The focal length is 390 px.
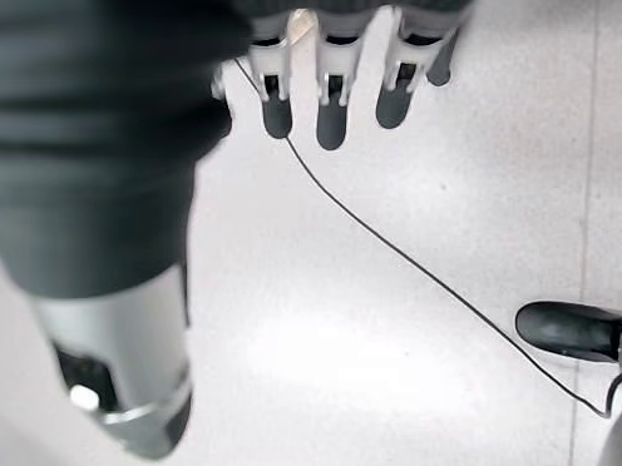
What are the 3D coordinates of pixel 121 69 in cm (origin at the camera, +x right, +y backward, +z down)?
(-3.6, -7.3, -3.1)

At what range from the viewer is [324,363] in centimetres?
74.3

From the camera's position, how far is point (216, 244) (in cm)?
87.9

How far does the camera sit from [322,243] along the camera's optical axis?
0.76 m

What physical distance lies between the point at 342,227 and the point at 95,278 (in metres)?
0.65

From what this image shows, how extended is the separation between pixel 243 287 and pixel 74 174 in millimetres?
766

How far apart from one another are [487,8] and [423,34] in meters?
0.64

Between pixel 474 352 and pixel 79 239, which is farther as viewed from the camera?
pixel 474 352

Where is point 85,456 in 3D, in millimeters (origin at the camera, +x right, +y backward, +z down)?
(-582, -993, 579)

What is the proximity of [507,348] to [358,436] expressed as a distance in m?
0.29

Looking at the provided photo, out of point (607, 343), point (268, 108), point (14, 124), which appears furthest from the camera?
point (607, 343)

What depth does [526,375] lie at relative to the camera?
0.62 meters

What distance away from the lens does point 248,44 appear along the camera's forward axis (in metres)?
0.10

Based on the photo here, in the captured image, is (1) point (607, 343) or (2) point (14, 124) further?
(1) point (607, 343)

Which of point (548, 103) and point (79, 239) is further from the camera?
point (548, 103)

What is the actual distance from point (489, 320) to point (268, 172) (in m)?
0.49

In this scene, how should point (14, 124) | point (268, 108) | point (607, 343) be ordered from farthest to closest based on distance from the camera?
1. point (607, 343)
2. point (268, 108)
3. point (14, 124)

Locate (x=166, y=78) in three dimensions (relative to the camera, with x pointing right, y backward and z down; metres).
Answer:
(-0.032, -0.084, -0.034)

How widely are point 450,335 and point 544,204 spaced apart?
24.3 cm

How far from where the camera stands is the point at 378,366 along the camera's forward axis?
70.2 centimetres

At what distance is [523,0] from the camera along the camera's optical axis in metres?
0.65

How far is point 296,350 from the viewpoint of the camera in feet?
2.52

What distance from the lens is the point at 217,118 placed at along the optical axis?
10.3 cm
